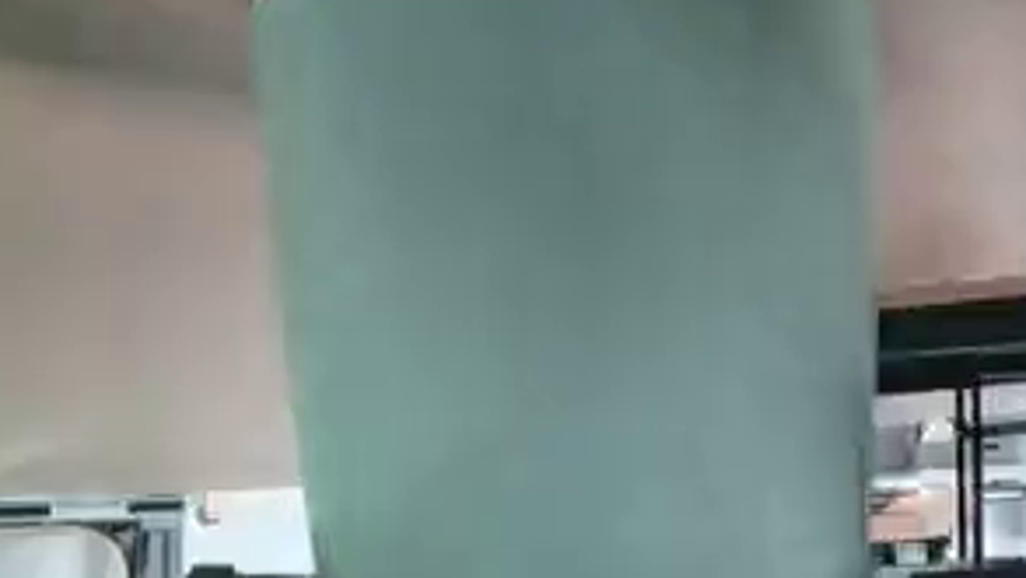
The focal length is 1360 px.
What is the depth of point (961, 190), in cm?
26.5
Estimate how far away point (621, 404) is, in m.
0.12
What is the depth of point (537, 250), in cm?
12.7
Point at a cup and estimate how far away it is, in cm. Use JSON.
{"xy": [569, 331], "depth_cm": 12.6}
